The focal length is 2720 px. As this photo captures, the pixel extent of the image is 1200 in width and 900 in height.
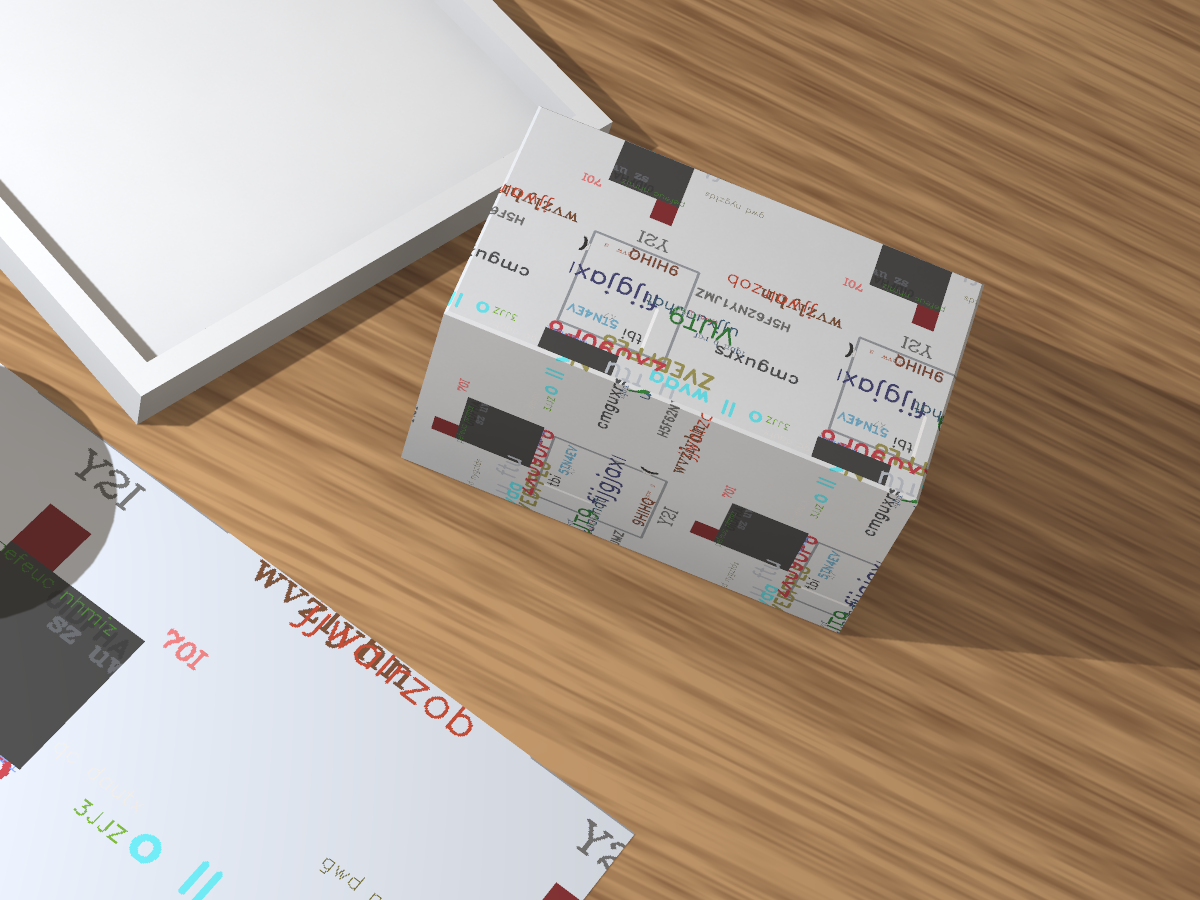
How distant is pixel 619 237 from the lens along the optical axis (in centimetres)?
69.5

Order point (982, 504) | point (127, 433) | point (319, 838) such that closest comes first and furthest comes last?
point (319, 838) → point (127, 433) → point (982, 504)

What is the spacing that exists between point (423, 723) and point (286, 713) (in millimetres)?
35

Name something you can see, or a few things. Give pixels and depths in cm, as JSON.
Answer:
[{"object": "box", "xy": [693, 371], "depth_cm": 67.8}]

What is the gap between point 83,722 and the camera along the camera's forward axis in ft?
2.183

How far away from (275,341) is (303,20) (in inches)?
4.48

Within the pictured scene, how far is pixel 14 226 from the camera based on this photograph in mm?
723

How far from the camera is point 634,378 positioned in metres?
0.672

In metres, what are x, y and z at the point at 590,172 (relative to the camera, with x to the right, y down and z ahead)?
(-0.002, -0.072, 0.705)

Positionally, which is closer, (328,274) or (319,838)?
(319,838)

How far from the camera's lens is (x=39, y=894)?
25.18 inches

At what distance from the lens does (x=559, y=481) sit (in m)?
0.712

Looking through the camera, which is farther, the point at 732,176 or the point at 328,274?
the point at 732,176

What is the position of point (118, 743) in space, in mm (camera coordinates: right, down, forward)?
(-118, 72, 665)

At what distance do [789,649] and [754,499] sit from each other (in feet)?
0.169

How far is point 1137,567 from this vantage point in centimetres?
76.1

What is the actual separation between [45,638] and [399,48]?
22.1 cm

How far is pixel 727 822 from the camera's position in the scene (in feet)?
2.264
